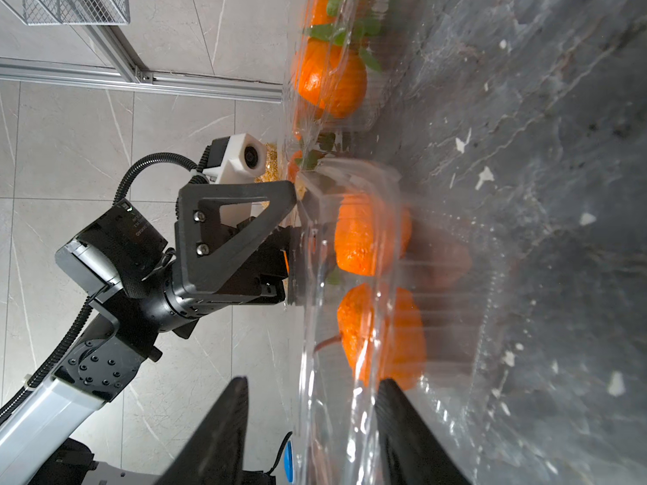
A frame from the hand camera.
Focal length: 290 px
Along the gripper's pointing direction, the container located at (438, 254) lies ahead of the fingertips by 8 centimetres.
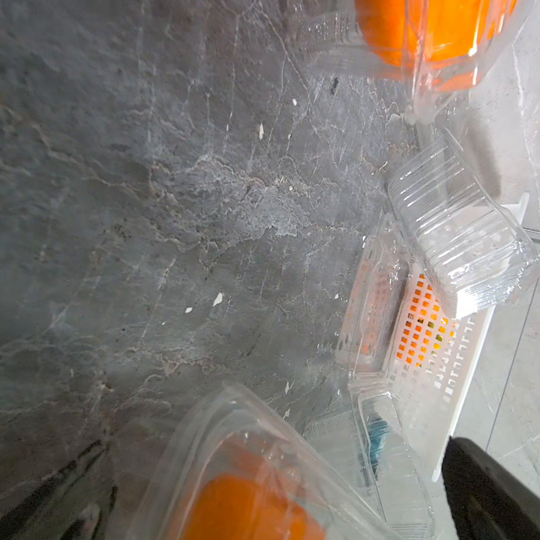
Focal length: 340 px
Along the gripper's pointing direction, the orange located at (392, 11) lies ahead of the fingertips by 9 centimetres.
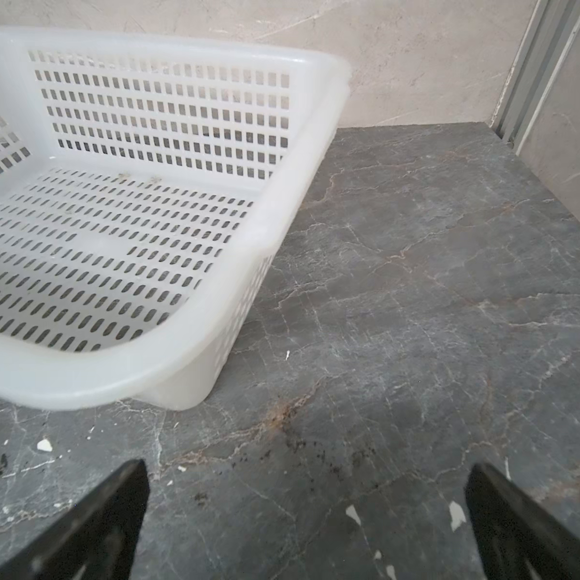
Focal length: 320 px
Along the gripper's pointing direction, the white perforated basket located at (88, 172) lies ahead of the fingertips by 27 centimetres.
